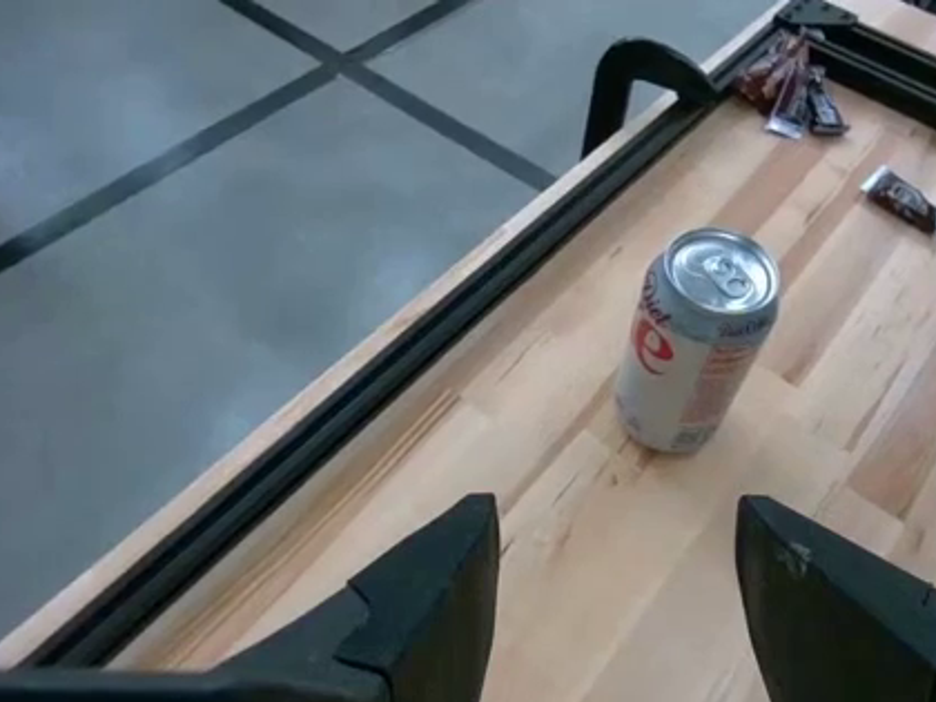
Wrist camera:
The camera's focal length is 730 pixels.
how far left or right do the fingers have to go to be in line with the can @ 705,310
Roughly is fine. right: 2 inches
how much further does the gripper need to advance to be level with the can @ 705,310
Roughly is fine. 9 inches
